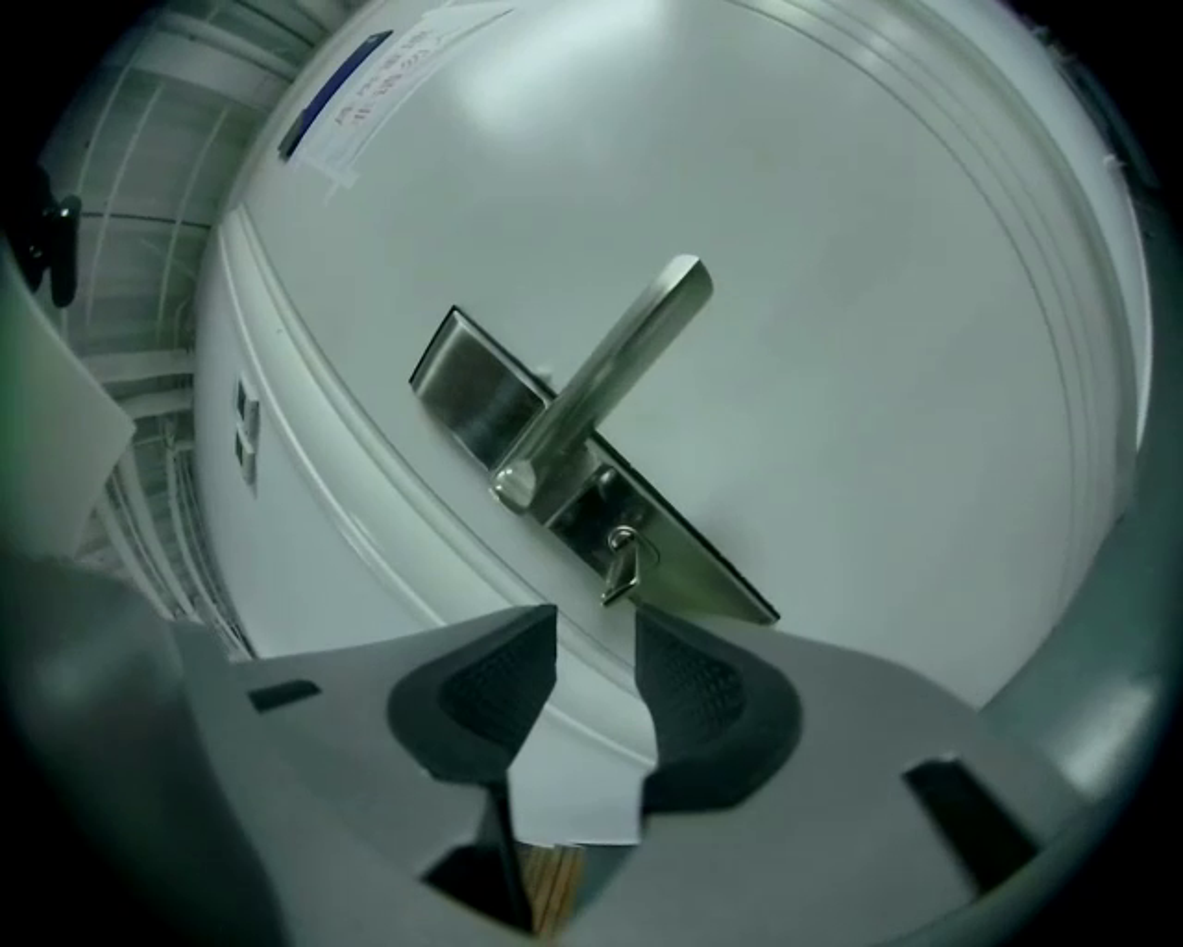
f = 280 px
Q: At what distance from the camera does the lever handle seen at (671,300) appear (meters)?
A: 0.088 meters.
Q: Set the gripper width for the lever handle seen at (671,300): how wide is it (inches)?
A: 0.7 inches.
